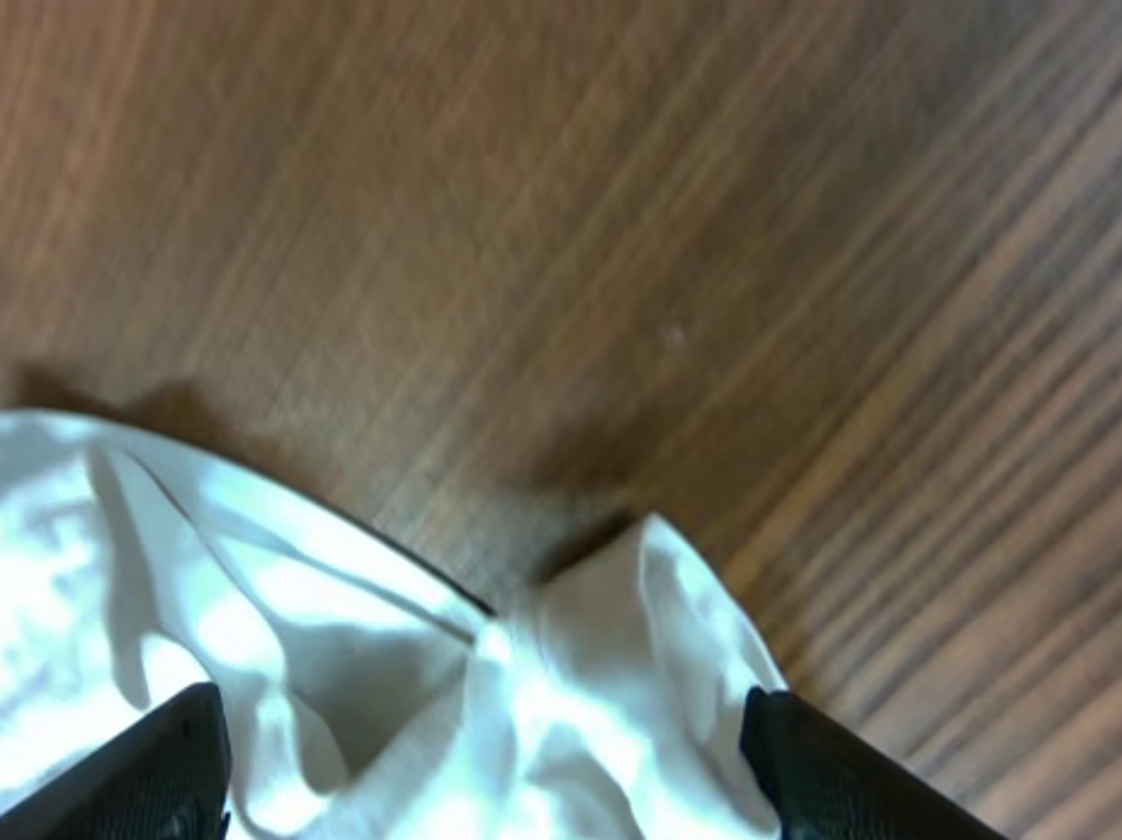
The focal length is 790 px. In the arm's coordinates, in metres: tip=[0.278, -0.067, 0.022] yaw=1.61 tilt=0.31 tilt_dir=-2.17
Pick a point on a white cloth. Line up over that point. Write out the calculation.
White cloth: pixel (465, 741)
Where the gripper would land: (528, 662)
Gap right in the image: about -0.009 m
Gap up in the image: about -0.014 m
Image right, in the arm's axes = (cos(yaw), sin(yaw)) = (cos(1.61), sin(1.61)) = (-0.039, 0.999)
Image up, in the arm's axes = (-sin(yaw), cos(yaw)) = (-0.999, -0.039)
Move = gap right * image right + gap up * image up = -0.009 * (-0.039, 0.999) + (-0.014) * (-0.999, -0.039) = (0.014, -0.008) m
Target = tip + move = (0.278, -0.067) + (0.014, -0.008) = (0.292, -0.075) m
Distance to move = sqrt(0.014^2 + (-0.008)^2) = 0.016 m
Lined up before the move (within 0.02 m)? 0.016 < 0.02, so yes
